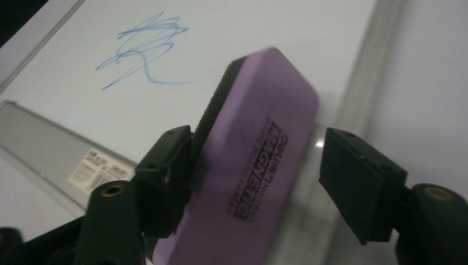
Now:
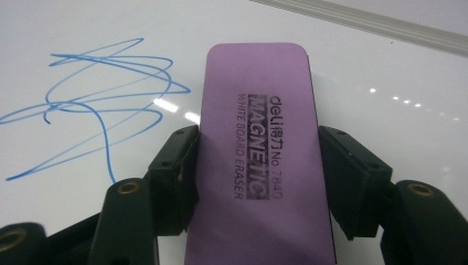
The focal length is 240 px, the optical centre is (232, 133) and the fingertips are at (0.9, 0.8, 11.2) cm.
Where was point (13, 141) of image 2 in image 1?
[104, 74]
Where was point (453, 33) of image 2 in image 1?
out of view
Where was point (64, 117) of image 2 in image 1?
[126, 58]
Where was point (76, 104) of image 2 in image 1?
[131, 51]
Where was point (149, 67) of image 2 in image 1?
[166, 25]
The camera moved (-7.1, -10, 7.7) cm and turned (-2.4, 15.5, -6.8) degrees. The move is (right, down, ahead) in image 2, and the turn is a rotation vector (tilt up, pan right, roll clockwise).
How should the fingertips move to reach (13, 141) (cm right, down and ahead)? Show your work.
In image 1: (104, 74)
Lens distortion: small
Corrected for the turn = (104, 74) rotated by (2.4, -15.5, 6.8) degrees = (12, 27)
Parallax in y = 27 - 141 = -114 px
Pixels from centre = 27 - 133 = -106 px
Depth = (focal length * move down - pixels from centre * move ahead) / parallax = (240 * (-10) - (-106) * 7.7) / (-114) = (-2400 - (-816.2)) / (-114) = -1583.8 / (-114) = 13.9 cm
Right of the camera = (x - centre x) * depth / focal length = (13 - 232) * 13.9 / 240 = -12.7 cm
Down from the camera = (y - centre y) * depth / focal length = (141 - 133) * 13.9 / 240 = 0.5 cm
From the fingertips = (right, down, depth) - fingertips = (-12.7, 0.5, 13.9) - (0.9, 0.8, 11.2) = (-13.6, -0.3, 2.7) cm
Between the fingers? no
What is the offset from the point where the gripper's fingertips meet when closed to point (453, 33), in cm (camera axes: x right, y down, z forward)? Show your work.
In image 1: out of view, so can't triangulate
Depth by eye: about 15.5 cm
Right of the camera = (x - centre x) * depth / focal length = (453 - 232) * 15.5 / 240 = 14.3 cm
Down from the camera = (y - centre y) * depth / focal length = (33 - 133) * 15.5 / 240 = -6.5 cm
From the fingertips = (right, down, depth) - fingertips = (14.3, -6.5, 15.5) - (0.9, 0.8, 11.2) = (13.4, -7.3, 4.3) cm
Between the fingers? no
